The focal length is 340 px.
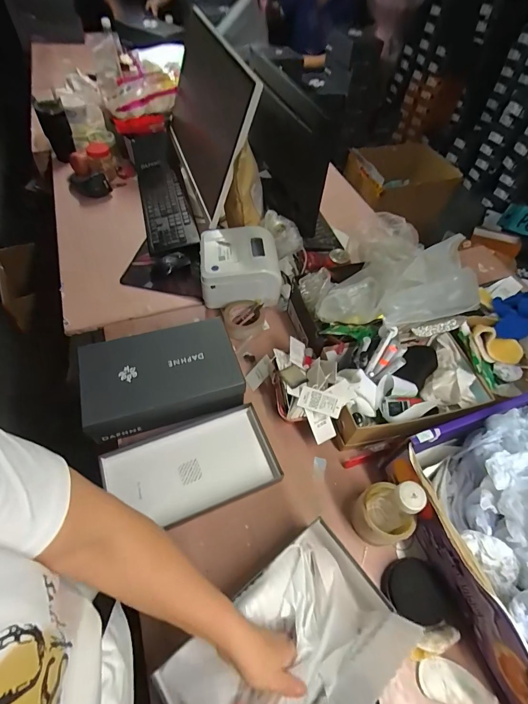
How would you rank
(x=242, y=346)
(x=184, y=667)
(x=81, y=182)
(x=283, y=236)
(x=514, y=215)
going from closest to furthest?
(x=184, y=667) < (x=242, y=346) < (x=283, y=236) < (x=81, y=182) < (x=514, y=215)

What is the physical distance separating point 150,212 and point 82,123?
0.53 m

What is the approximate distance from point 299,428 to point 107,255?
0.79m

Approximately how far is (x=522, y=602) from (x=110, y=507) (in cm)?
51.9

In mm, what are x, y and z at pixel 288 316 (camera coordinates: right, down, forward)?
(64, -96, 918)

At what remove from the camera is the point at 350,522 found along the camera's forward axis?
619mm

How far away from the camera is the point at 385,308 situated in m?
0.67

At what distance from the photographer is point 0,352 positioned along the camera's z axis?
6.265 ft

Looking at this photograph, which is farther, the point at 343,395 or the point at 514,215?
the point at 514,215

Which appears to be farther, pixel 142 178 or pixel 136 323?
pixel 142 178

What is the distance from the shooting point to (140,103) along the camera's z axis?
112.4 centimetres

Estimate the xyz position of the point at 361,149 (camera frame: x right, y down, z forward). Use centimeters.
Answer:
(57.3, -118.9, 202.5)

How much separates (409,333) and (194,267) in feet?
1.89

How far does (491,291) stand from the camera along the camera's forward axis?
2.952 feet

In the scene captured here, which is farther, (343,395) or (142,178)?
(142,178)

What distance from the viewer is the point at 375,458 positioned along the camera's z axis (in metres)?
0.69

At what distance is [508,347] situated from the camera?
751 millimetres

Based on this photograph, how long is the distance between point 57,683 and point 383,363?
63.5 centimetres

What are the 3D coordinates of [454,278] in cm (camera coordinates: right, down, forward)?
(38.1, -14.7, 69.0)

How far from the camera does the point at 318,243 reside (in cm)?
102.3

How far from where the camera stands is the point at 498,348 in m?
0.75

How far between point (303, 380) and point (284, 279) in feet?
1.30

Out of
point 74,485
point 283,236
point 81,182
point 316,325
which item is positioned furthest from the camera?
point 81,182
